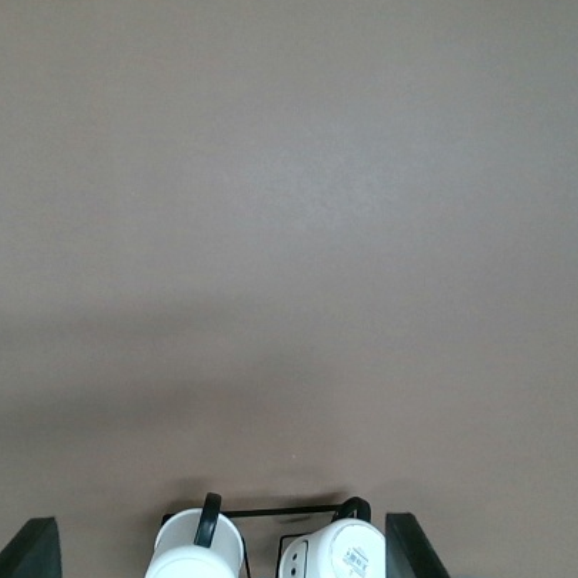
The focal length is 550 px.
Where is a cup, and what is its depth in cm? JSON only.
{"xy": [191, 574], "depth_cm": 49.5}
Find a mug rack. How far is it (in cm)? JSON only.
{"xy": [357, 507], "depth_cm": 57.6}
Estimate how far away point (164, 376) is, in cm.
61.7
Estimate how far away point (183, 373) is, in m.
0.617
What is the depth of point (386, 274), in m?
0.604
